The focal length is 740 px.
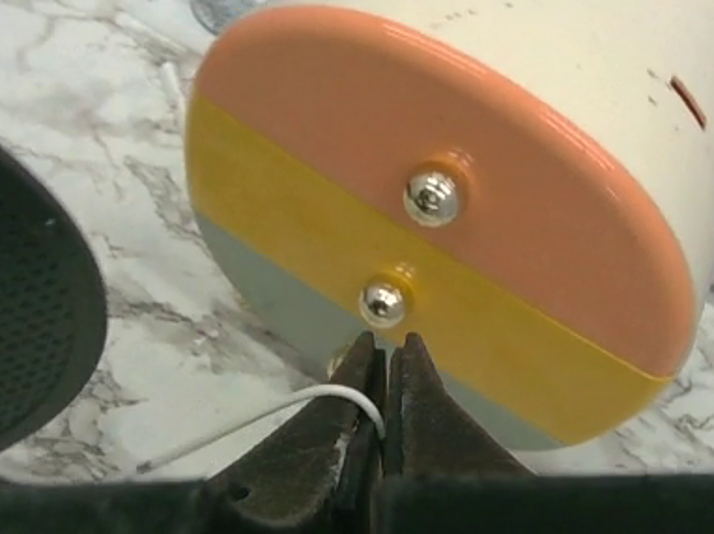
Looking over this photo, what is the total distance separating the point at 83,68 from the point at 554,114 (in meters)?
0.395

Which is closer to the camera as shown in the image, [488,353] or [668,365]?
[668,365]

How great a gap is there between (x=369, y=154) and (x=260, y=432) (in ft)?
0.679

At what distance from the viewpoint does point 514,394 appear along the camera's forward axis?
32.3 cm

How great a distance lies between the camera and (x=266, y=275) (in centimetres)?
37.1

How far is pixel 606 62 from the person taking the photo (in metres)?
0.236

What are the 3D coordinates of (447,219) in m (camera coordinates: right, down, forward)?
(0.031, -0.016, 0.246)

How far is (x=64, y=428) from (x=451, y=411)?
0.344 meters

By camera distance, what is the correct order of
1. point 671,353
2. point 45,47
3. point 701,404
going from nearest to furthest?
point 671,353 < point 701,404 < point 45,47

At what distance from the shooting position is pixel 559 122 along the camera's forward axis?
0.712ft

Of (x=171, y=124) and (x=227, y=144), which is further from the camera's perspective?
(x=171, y=124)

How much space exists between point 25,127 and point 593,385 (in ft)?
1.266

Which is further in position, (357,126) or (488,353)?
(488,353)

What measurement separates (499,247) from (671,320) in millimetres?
65

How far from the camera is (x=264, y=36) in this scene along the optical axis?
0.253 metres

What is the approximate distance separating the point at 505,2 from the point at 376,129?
6.1cm

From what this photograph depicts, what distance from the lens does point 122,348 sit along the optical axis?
1.386 ft

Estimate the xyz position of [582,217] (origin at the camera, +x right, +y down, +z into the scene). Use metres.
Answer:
(0.073, -0.016, 0.231)

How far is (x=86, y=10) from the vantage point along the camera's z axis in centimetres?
54.1

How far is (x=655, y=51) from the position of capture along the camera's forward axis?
251mm

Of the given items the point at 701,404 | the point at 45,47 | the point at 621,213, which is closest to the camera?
the point at 621,213

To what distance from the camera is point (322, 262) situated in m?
0.331

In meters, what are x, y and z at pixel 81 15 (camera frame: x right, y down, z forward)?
(-0.195, -0.179, 0.536)
